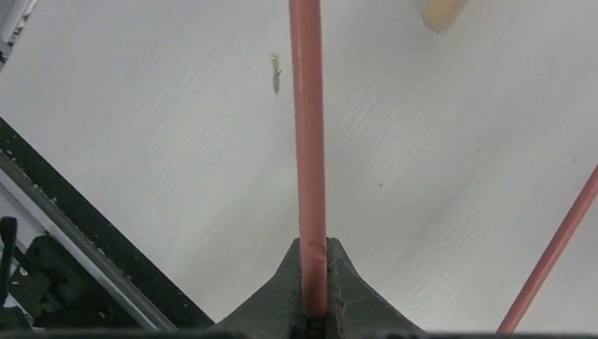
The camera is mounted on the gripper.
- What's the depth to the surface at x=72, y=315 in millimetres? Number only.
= 392
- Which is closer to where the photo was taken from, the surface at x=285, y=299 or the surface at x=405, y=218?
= surface at x=285, y=299
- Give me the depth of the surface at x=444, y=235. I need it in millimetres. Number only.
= 324
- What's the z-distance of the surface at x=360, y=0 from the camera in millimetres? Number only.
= 343
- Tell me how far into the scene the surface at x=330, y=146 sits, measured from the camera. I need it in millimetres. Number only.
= 351
